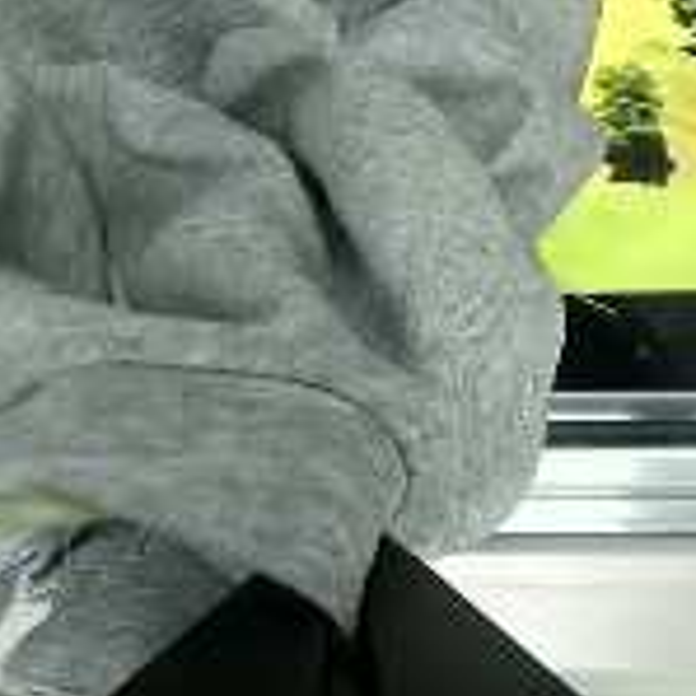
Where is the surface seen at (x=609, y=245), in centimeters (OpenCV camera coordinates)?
(9.9, -3.9, 41.0)

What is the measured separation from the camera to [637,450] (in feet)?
1.42

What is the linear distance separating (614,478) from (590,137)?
0.14 meters

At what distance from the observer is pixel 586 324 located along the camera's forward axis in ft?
1.38

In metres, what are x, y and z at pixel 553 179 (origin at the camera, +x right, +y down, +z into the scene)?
(0.072, -0.059, 0.383)

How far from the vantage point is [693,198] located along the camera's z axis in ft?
1.32

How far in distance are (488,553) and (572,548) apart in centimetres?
3.5

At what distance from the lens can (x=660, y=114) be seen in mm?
395

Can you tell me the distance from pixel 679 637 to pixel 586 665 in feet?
0.14

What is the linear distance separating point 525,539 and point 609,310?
0.340 ft

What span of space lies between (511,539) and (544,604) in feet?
0.11

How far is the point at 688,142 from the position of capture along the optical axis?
397mm

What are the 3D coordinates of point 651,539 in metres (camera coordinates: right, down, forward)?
(0.127, 0.080, 0.444)

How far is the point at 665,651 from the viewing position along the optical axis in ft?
1.50

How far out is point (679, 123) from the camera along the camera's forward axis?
39.5 cm

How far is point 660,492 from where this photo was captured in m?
0.44

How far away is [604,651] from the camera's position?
1.512ft

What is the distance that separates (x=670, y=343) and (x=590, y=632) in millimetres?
133
